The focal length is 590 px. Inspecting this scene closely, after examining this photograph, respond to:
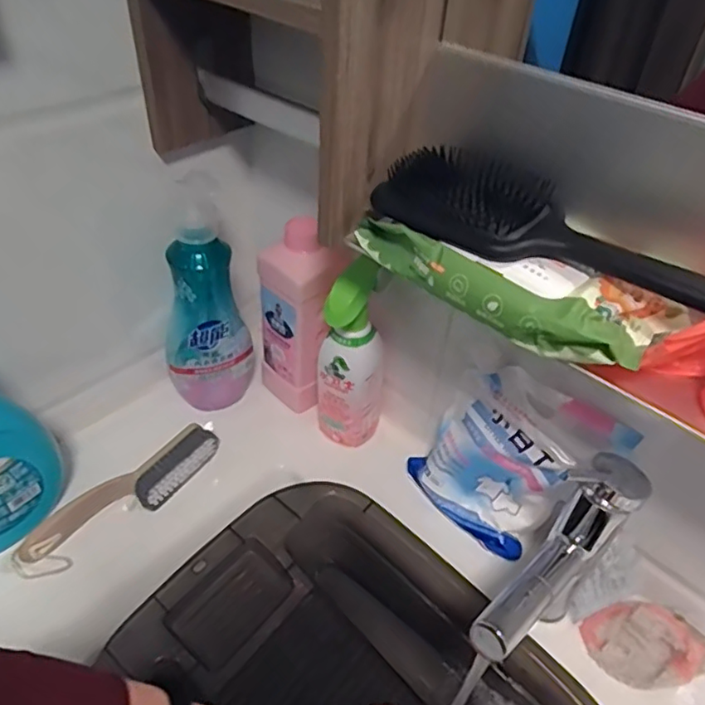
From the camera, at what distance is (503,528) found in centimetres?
61.2

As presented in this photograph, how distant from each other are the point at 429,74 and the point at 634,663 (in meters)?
0.531

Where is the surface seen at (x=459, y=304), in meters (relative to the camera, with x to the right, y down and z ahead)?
(0.071, -0.032, 0.387)

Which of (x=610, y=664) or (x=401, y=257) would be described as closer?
(x=401, y=257)

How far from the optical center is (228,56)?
58.2cm

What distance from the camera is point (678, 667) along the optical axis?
51.3 cm

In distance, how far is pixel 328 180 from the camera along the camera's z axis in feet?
1.442

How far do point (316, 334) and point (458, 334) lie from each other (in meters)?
0.166

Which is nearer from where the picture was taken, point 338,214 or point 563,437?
point 338,214

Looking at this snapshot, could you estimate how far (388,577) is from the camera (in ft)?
2.122

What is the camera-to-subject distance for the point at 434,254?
1.293 ft

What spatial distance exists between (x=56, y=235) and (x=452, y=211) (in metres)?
0.407

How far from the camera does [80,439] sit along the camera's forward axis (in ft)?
2.293

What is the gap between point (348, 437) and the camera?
69.3 centimetres

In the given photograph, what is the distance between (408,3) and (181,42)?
0.795 feet

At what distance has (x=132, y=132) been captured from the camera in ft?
1.867

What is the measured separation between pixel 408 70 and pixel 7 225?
0.407 metres

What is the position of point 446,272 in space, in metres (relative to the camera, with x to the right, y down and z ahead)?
(0.062, -0.053, 0.387)

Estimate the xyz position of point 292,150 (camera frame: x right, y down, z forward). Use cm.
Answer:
(-7.2, -24.2, 70.2)

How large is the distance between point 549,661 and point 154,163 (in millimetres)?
611

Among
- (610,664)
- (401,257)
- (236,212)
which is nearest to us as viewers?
(401,257)

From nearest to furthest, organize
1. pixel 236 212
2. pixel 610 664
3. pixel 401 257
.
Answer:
pixel 401 257 < pixel 610 664 < pixel 236 212

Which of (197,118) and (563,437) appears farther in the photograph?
(197,118)
